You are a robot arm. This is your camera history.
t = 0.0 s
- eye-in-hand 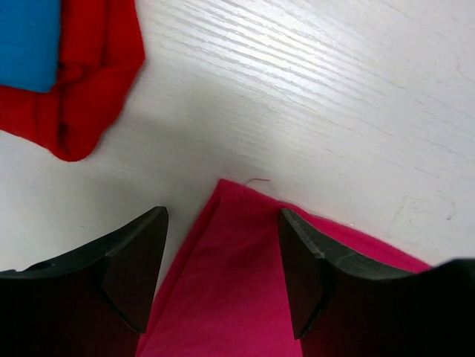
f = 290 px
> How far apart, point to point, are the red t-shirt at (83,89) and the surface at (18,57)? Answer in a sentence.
The estimated distance from the surface at (18,57) to the red t-shirt at (83,89) is 0.025m.
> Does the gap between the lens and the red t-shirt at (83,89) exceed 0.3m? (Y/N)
N
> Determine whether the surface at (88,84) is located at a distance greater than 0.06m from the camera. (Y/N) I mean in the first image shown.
Y
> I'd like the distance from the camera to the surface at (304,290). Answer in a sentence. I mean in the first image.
The photo places the surface at (304,290) at a depth of 0.093m.
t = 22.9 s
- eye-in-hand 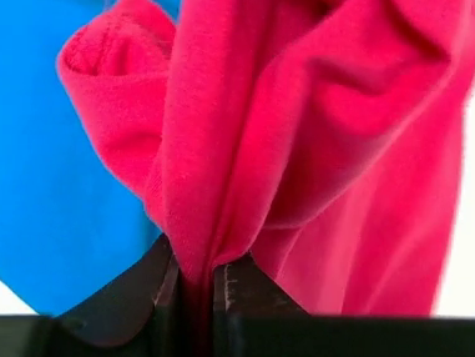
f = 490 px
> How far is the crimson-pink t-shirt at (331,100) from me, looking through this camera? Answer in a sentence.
In this image, the depth of the crimson-pink t-shirt at (331,100) is roughly 0.117m.
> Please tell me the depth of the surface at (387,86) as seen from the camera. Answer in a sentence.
The range from the camera to the surface at (387,86) is 0.117m.
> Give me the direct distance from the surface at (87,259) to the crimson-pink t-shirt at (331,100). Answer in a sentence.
The straight-line distance between the surface at (87,259) and the crimson-pink t-shirt at (331,100) is 0.223m.
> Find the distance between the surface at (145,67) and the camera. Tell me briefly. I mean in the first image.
The surface at (145,67) appears at a camera distance of 0.131m.
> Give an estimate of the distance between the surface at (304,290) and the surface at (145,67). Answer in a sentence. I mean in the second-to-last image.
The actual distance between the surface at (304,290) and the surface at (145,67) is close to 0.113m.
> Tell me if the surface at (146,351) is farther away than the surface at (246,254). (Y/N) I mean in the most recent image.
N
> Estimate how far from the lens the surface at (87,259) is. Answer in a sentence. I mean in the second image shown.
The distance between the lens and the surface at (87,259) is 0.296m.
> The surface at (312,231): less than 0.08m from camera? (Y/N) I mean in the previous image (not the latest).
N
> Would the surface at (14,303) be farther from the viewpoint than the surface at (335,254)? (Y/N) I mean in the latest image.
Y
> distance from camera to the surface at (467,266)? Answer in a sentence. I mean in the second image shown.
The photo places the surface at (467,266) at a depth of 0.270m.
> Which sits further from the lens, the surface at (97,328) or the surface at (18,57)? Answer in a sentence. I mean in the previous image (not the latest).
Depth comparison of the surface at (18,57) and the surface at (97,328): the farther is the surface at (18,57).
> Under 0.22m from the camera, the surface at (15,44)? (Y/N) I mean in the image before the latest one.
Y
